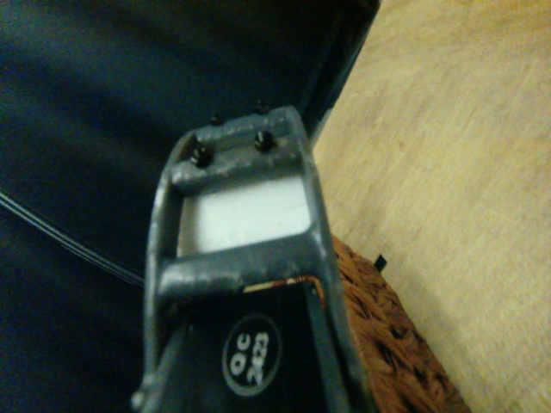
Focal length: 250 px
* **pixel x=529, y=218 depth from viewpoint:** 14.1 cm
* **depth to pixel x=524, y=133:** 15.9 cm
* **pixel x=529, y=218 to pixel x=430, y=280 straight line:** 8.0 cm
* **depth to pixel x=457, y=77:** 24.0 cm
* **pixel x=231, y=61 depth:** 63.1 cm
